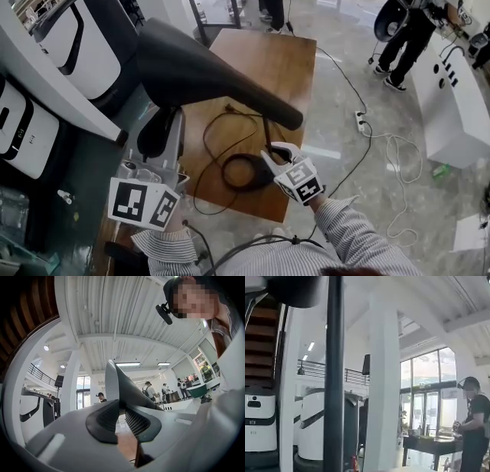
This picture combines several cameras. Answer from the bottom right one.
(1) Does the gap between the lens and point (436, 365) exceed 20 meters? Yes or no?
Solution: no
(2) Estimate the camera's range to point (436, 459). (Unit: m) Round it.
Solution: 1.2
(3) Along the viewing direction, how far away is point (299, 439) (m)? Round it.
Solution: 1.4
(4) Which is nearer to the camera, would you say: point (311, 368) or point (298, 465)?
Solution: point (298, 465)
(5) Where along the depth axis is point (257, 373), counting from the camera (m)? Round it.
Solution: 2.2
